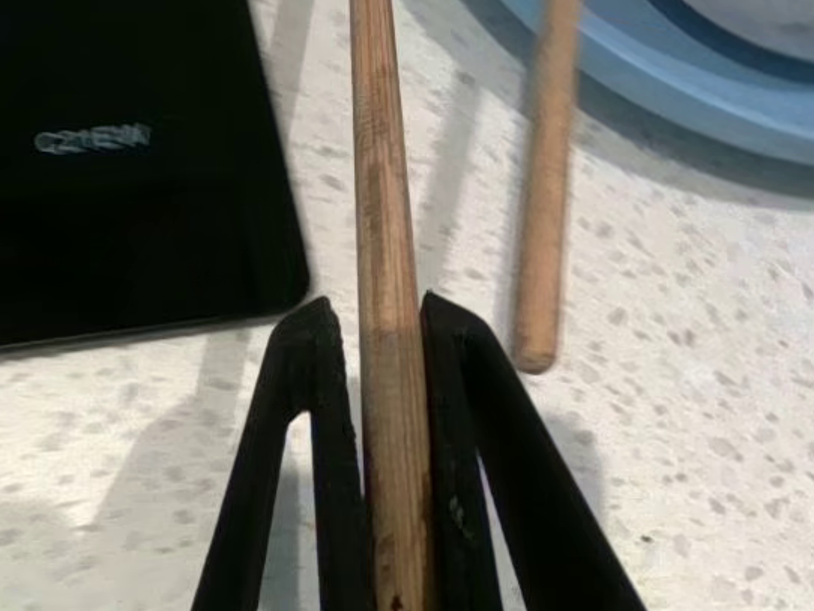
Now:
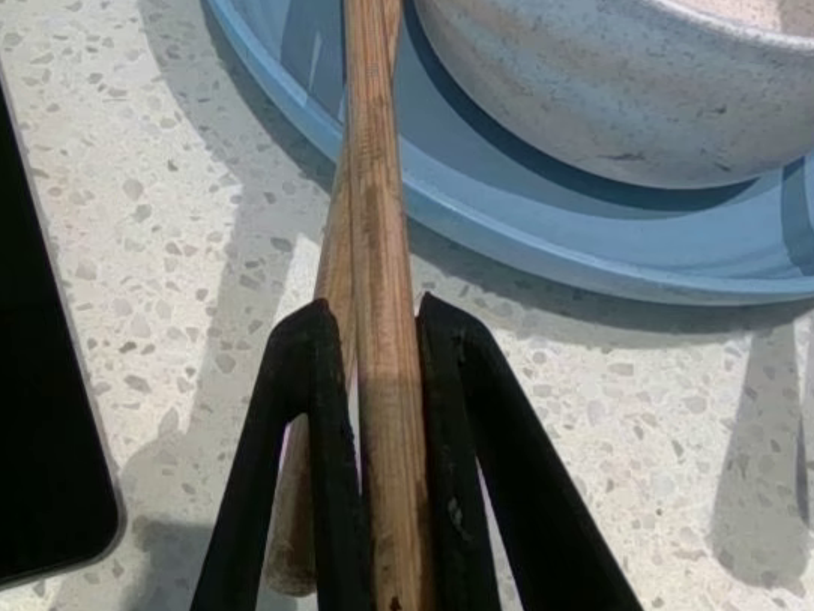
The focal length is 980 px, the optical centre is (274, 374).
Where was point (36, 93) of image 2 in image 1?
out of view
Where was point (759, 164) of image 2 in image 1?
out of view
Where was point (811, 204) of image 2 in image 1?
out of view
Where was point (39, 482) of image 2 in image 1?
[248, 247]
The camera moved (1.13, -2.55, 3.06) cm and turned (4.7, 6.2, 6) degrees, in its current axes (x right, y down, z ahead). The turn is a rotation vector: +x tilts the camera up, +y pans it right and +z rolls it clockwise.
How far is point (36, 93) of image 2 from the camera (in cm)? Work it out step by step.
Same point in image 1: out of view, so can't triangulate
Depth by eye ≈ 21.2 cm
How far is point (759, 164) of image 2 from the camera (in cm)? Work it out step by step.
Same point in image 1: out of view, so can't triangulate
Depth by eye ≈ 19.6 cm
